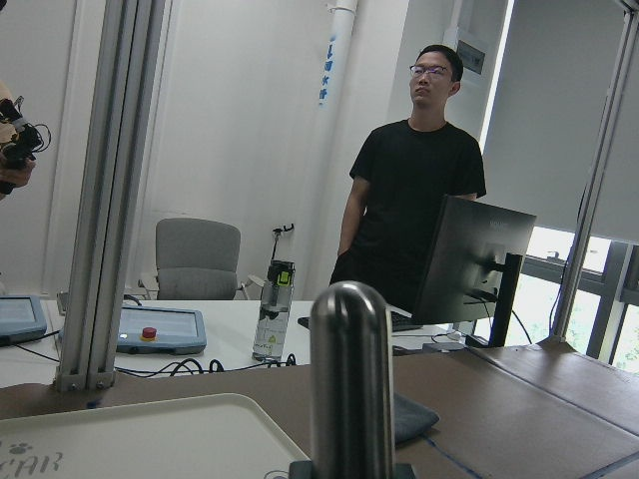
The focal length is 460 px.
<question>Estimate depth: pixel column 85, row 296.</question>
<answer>1.9 feet</answer>
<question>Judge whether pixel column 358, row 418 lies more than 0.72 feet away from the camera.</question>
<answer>no</answer>
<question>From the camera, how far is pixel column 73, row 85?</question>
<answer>7.2 feet</answer>
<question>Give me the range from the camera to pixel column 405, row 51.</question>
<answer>7.9 feet</answer>
